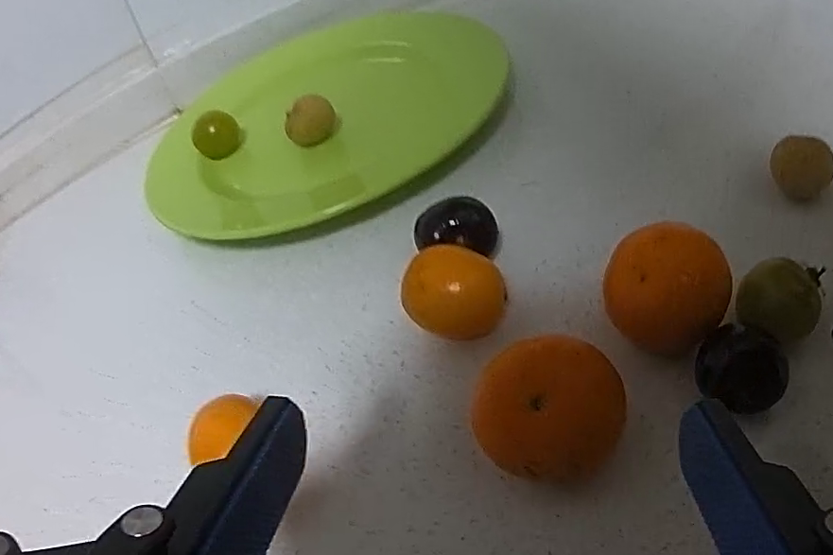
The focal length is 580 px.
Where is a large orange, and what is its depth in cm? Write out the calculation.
Location: (547, 407)
Endpoints: (475, 391), (625, 425)
Span in the image = √((625 − 475)² + (425 − 391)²) = 154 px
Real span ≈ 4.1 cm
Depth = focal length × real span ÷ span in the image = 580 × 4.1 ÷ 154 = 15.4 cm
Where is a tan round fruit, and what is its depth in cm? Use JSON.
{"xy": [803, 166], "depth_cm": 20.4}
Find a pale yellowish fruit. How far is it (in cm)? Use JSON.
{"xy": [311, 119], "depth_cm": 28.7}
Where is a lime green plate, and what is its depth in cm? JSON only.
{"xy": [404, 65], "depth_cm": 34.4}
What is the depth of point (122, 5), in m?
0.332
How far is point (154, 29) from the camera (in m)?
0.356
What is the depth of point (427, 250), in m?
0.195
